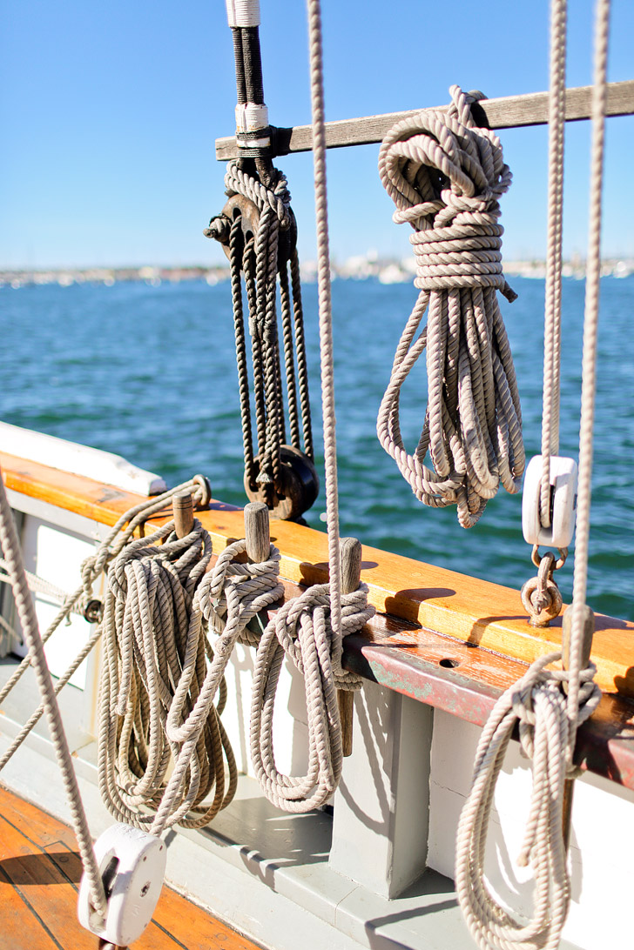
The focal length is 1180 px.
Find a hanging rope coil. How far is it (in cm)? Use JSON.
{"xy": [456, 310], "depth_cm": 172.1}
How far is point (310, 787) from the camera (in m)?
1.802
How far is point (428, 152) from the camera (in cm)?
164.1
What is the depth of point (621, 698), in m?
1.700
